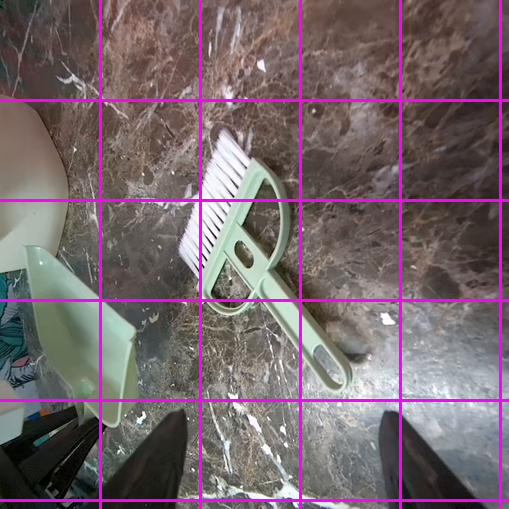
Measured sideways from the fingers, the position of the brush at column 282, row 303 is 0.003 meters to the right.
